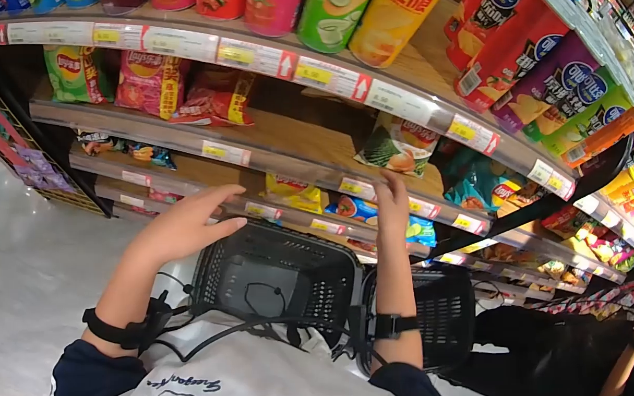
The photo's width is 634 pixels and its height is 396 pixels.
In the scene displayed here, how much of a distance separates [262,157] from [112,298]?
39.6 cm

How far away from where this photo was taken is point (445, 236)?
997 millimetres

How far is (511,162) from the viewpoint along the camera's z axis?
1.486 ft

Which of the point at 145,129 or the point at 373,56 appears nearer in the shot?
the point at 373,56

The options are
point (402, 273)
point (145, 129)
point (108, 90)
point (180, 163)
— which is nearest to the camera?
point (402, 273)

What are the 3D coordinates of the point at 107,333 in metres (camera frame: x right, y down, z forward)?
(-0.218, 0.147, 0.268)

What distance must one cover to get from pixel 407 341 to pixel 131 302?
35.4 centimetres

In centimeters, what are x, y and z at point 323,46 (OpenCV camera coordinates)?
(1.4, -18.3, 36.2)

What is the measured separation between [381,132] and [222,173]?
450 millimetres

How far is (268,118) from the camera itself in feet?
1.998

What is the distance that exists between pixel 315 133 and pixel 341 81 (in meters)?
0.249

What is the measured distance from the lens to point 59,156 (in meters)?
0.693

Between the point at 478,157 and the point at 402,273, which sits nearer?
the point at 402,273

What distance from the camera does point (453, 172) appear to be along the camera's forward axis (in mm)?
691

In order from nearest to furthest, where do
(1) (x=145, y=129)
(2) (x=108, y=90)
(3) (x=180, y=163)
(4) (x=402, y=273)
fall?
(4) (x=402, y=273) < (2) (x=108, y=90) < (1) (x=145, y=129) < (3) (x=180, y=163)

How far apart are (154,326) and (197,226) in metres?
0.149

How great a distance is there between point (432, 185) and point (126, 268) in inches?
24.60

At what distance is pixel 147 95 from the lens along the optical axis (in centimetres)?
50.1

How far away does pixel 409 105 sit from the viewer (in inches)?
16.07

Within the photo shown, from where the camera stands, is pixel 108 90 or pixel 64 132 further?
pixel 64 132

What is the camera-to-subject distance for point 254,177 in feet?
2.826

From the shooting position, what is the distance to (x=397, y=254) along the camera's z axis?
17.59 inches

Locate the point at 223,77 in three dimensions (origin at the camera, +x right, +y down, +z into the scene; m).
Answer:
(-0.164, -0.224, 0.544)
